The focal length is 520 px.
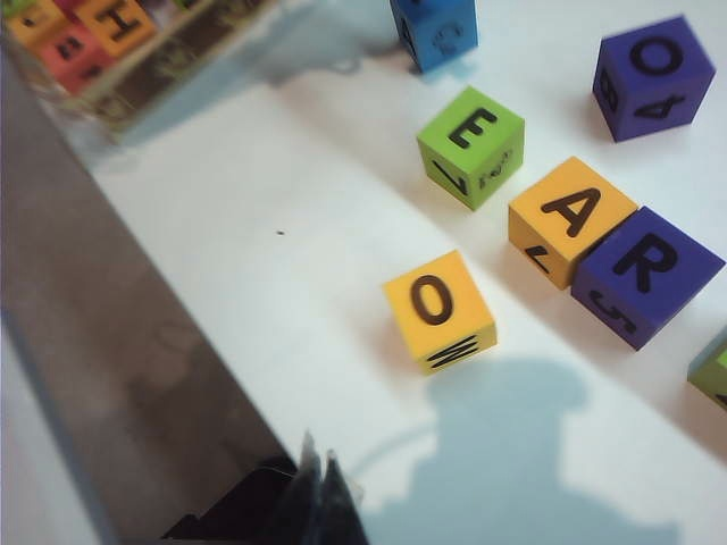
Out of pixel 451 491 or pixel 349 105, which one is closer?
pixel 451 491

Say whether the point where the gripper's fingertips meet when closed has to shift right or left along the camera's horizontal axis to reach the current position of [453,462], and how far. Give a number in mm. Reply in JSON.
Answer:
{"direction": "right", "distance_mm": 59}

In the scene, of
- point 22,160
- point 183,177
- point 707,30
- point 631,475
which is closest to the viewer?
point 631,475

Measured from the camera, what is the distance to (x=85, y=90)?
44.8cm

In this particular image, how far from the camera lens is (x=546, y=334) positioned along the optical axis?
0.33 metres

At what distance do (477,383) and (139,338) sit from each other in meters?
1.23

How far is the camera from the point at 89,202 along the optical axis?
1578mm

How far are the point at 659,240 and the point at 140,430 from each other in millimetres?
1265

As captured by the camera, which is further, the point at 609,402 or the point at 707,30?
the point at 707,30

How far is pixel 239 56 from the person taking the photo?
0.49 meters

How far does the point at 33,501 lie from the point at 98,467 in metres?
1.01

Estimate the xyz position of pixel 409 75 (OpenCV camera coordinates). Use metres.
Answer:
(0.033, -0.163, 0.433)

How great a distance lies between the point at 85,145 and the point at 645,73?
0.48 meters

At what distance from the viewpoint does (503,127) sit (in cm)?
33.1

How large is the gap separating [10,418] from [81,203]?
136.6cm

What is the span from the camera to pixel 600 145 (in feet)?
1.20

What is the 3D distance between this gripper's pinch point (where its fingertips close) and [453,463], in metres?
0.24

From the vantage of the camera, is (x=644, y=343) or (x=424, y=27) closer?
(x=644, y=343)

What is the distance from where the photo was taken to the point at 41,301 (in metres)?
1.48

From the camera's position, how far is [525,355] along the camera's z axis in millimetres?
324

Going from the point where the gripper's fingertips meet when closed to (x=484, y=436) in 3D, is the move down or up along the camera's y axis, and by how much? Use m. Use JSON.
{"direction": "down", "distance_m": 0.063}

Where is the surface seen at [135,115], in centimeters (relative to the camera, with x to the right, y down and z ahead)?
(-22.0, -14.6, 48.7)

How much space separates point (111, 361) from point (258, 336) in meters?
1.15

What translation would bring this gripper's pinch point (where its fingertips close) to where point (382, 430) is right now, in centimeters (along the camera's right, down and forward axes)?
(1.7, 6.5, 23.3)

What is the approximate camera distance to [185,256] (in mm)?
420

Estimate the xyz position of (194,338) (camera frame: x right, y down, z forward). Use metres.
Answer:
(-0.442, 0.172, 1.305)

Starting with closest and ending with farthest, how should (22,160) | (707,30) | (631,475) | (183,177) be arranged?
1. (631,475)
2. (707,30)
3. (183,177)
4. (22,160)
